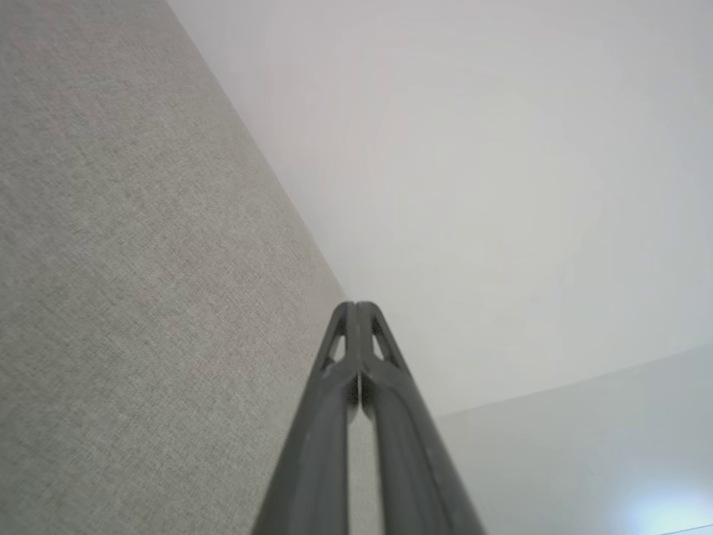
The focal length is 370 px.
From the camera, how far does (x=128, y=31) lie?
10.59 inches

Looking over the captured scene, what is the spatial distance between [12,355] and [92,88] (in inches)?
6.42

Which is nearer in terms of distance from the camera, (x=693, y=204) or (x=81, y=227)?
(x=81, y=227)

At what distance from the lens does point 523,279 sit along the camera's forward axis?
0.642 meters

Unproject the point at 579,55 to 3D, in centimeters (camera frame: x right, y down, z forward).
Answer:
(27.7, -26.3, 43.6)

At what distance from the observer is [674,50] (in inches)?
16.22

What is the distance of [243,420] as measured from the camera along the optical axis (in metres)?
0.228

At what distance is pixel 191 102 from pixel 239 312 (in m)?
0.190

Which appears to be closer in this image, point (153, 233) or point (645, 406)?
point (153, 233)

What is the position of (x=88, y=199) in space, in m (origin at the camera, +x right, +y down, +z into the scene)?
(-0.138, -0.035, 0.186)

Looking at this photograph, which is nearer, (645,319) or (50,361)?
(50,361)

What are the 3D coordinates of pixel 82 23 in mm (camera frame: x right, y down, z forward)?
(-179, -160, 227)

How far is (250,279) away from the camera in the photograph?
0.284 metres

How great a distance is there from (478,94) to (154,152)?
0.416m

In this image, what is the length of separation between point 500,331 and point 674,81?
467mm

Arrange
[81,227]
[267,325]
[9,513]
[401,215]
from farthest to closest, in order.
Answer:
[401,215] > [267,325] > [81,227] > [9,513]

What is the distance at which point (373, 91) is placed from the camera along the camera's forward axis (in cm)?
50.8

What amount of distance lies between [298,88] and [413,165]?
0.202 meters

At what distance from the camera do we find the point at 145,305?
195 millimetres

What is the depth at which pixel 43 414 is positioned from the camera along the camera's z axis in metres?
0.141

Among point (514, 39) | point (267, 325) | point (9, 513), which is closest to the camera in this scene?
point (9, 513)

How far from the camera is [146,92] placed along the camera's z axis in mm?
258

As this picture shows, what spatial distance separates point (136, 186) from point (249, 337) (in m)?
0.120
